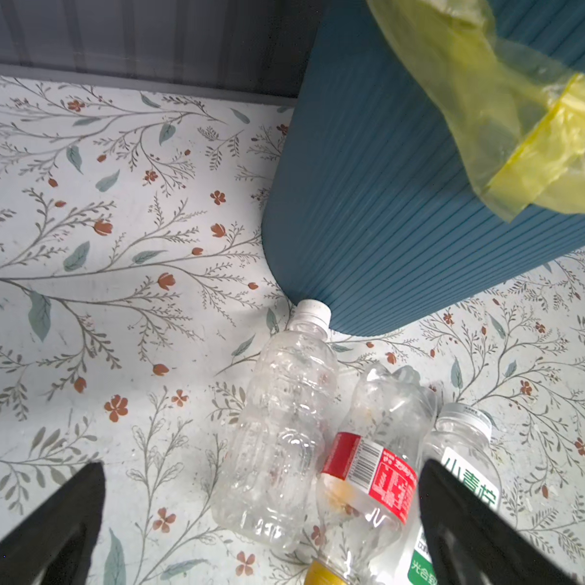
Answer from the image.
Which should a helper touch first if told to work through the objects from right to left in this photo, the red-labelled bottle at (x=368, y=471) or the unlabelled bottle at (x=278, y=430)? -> the red-labelled bottle
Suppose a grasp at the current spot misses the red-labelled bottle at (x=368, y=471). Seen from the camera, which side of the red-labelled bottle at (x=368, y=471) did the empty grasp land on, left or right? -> left
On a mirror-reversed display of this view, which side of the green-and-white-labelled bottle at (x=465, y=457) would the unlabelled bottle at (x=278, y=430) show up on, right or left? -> right
